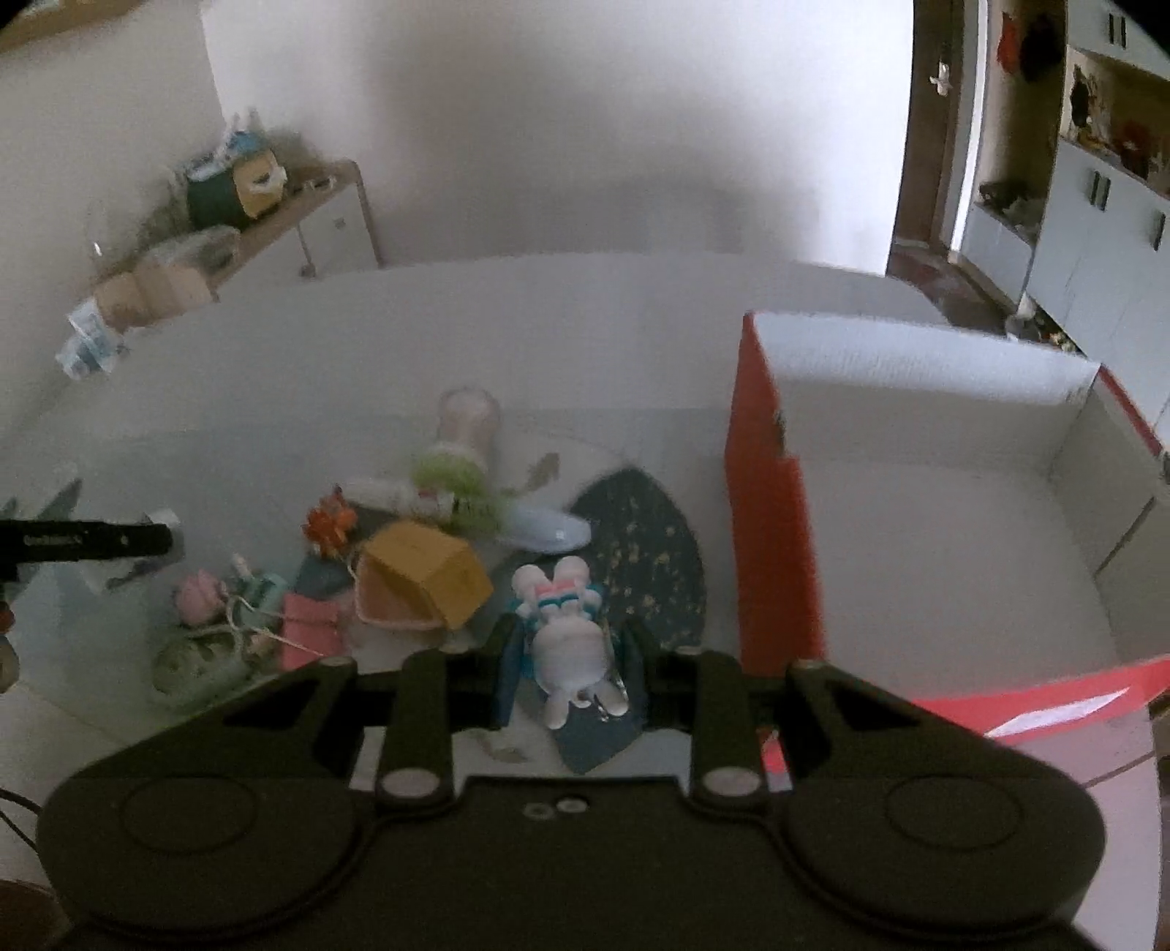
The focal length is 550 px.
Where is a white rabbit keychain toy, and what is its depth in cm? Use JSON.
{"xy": [571, 630], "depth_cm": 12.8}
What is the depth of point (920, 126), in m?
1.772
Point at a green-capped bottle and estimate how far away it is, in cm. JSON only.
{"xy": [458, 454], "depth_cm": 31.7}
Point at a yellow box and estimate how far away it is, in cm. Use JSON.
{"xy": [428, 571], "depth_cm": 24.5}
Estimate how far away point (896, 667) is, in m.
0.235
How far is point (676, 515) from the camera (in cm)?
32.1
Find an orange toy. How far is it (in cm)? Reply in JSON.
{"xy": [330, 524], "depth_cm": 32.7}
